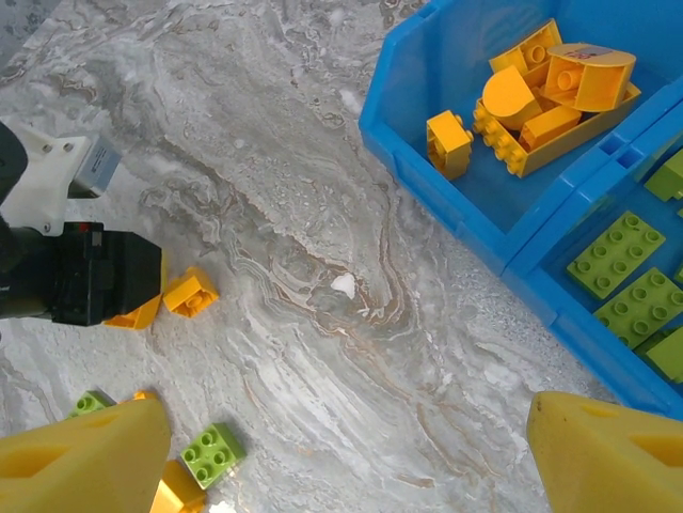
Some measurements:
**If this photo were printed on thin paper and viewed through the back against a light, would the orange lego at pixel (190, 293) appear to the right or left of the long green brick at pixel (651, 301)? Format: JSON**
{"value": "right"}

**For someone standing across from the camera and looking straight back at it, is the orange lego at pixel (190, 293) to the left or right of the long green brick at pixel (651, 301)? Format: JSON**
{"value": "right"}

